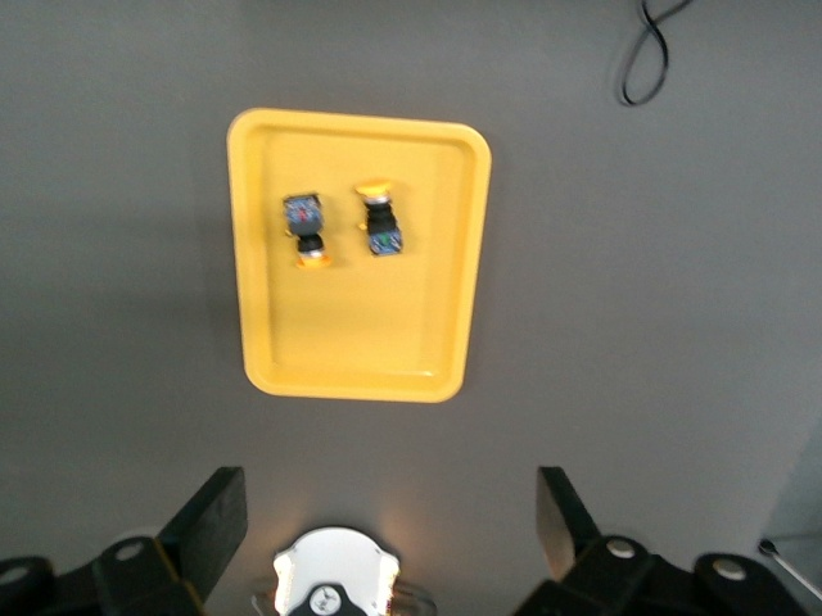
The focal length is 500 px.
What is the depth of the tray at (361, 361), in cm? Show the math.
Actual size ≈ 33.4 cm
Opposite edges: (340, 397), (362, 116)
Apparent size = √((362 − 340)² + (397 − 116)²) = 282 px
Depth = focal length × actual size ÷ apparent size = 500 × 33.4 ÷ 282 = 59.2 cm
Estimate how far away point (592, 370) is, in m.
0.653
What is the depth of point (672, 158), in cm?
54.6
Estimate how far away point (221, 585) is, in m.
0.797
